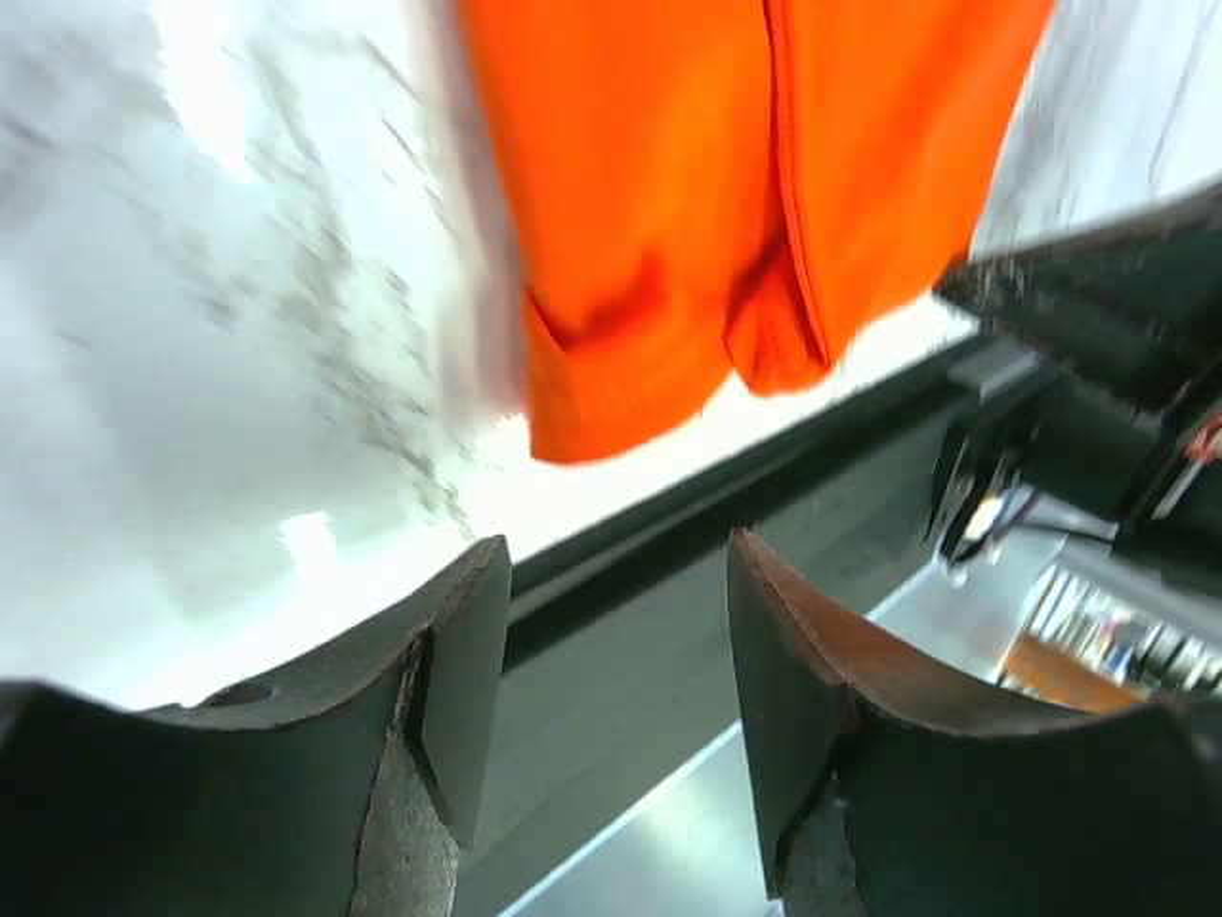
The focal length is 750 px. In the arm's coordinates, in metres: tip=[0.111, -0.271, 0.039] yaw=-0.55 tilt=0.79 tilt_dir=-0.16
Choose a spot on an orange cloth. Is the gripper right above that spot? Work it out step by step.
Orange cloth: pixel (739, 176)
Going straight down, the gripper lands at: (515, 484)
Error right in the picture: about 0.055 m
Error up in the picture: about 0.060 m
Picture right, in the arm's axes = (cos(yaw), sin(yaw)) = (cos(-0.55), sin(-0.55)) = (0.853, -0.523)
Picture up, in the arm's axes = (-sin(yaw), cos(yaw)) = (0.523, 0.853)
Move = error right * picture right + error up * picture up = 0.055 * (0.853, -0.523) + 0.060 * (0.523, 0.853) = (0.078, 0.022) m
New position = tip + move = (0.111, -0.271) + (0.078, 0.022) = (0.189, -0.249) m
Length of the move = sqrt(0.078^2 + 0.022^2) = 0.081 m
Lined up (within 0.02 m)? 0.081 >= 0.02, so no
